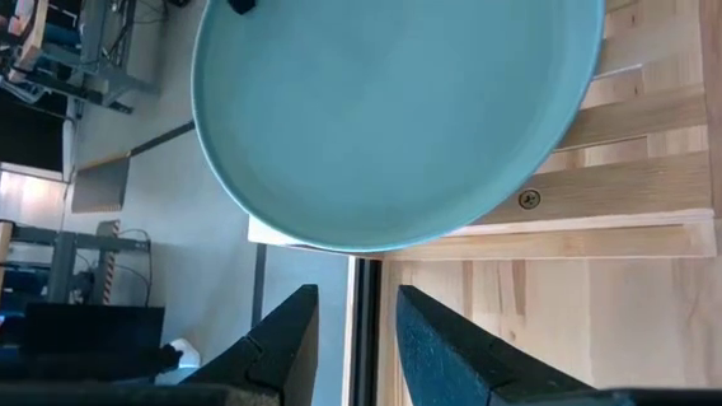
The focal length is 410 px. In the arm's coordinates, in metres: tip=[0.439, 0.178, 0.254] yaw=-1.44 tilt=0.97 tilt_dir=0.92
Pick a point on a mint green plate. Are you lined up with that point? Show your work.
Mint green plate: at (385, 107)
Going straight down, the gripper lands at: (612, 329)
Offset right in the image ≈ -0.040 m
Offset up in the image ≈ 0.105 m
Image right, in the arm's axes = (cos(yaw), sin(yaw)) = (cos(-1.44), sin(-1.44)) = (0.130, -0.991)
Image up, in the arm's axes = (-sin(yaw), cos(yaw)) = (0.991, 0.130)
Move = offset right · image right + offset up · image up = -0.040 · (0.130, -0.991) + 0.105 · (0.991, 0.130) = (0.099, 0.053) m
Goal = tip + move = (0.439, 0.178) + (0.099, 0.053) = (0.538, 0.231) m
Distance to move = √(0.099² + 0.053²) = 0.112 m
Lined up (within 0.02 m)? 0.112 ≥ 0.02, so no
